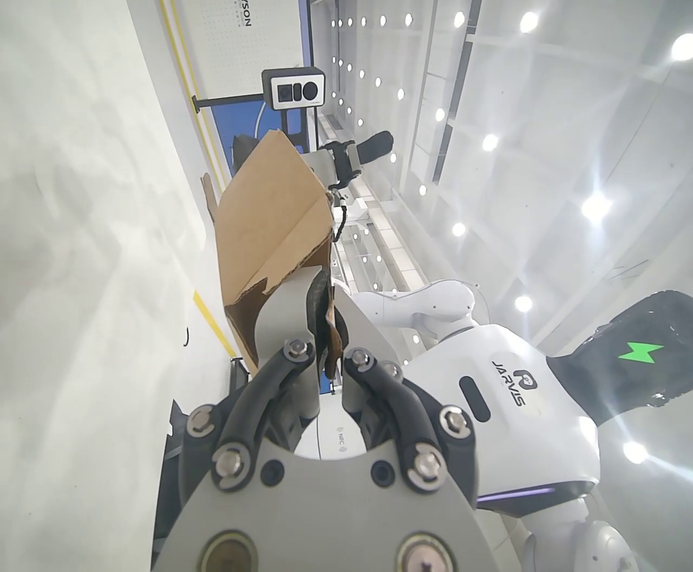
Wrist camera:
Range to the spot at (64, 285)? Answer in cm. 21.1 centimeters
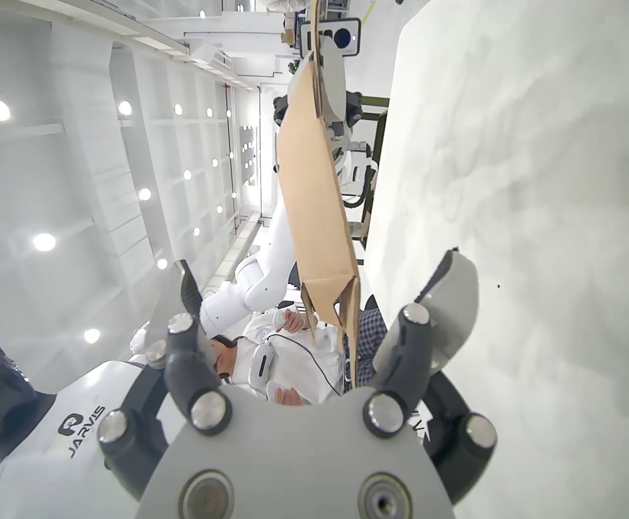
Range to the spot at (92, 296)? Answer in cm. 375.2 centimeters
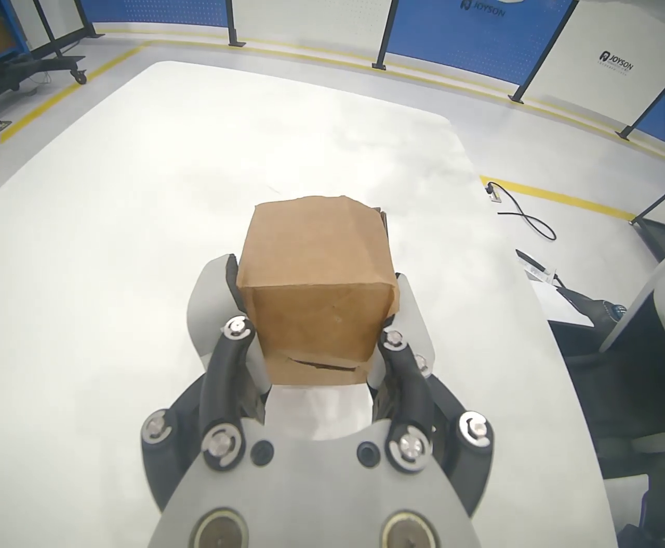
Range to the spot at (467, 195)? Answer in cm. 35.0 centimeters
